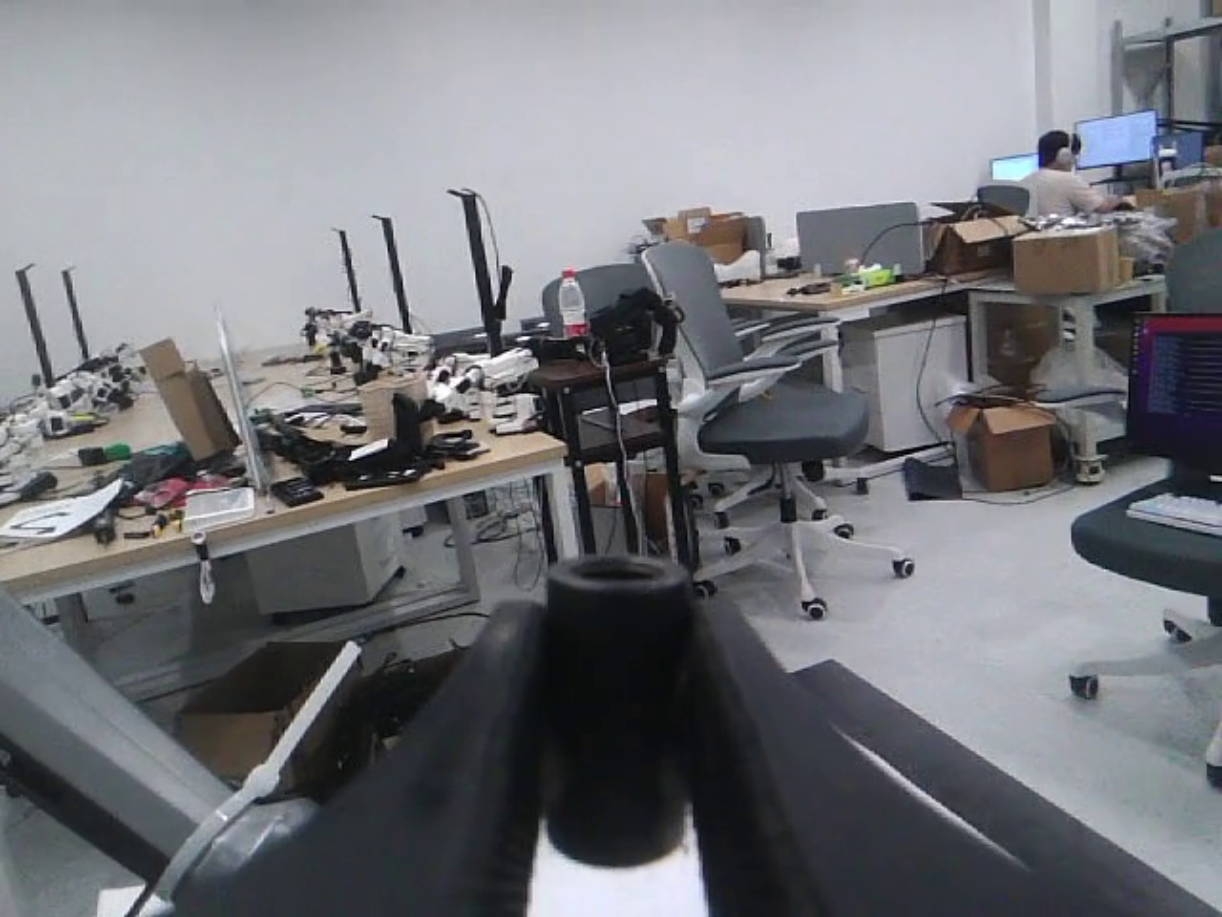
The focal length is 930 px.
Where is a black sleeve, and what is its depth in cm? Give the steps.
Location: (615, 765)
Opposite edges: (545, 710), (677, 714)
Span in pixels = sqrt((677 - 545)**2 + (714 - 710)**2) = 132 px
Real span ~ 1.5 cm
Depth = focal length * real span / span in pixels = 930 * 1.5 / 132 = 10.6 cm
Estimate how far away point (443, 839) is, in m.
0.069
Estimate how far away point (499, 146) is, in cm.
434.0
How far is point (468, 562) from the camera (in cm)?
324.1
